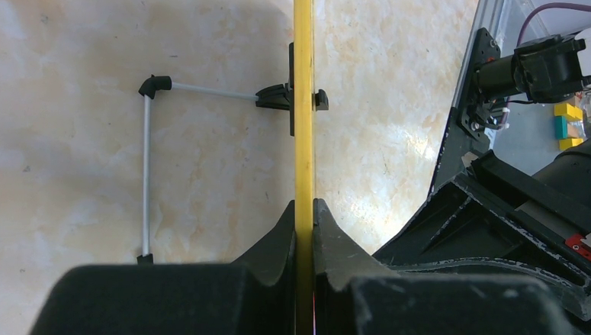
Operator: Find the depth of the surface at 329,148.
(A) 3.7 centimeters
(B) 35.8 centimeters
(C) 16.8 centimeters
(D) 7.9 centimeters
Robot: B
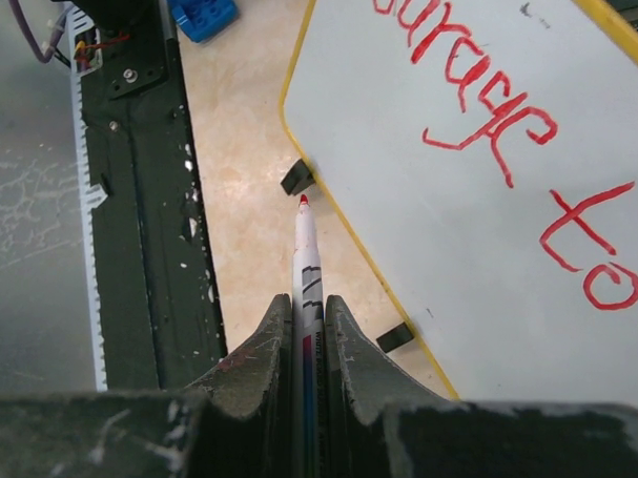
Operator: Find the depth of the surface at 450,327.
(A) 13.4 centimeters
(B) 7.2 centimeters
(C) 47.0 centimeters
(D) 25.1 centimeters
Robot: D
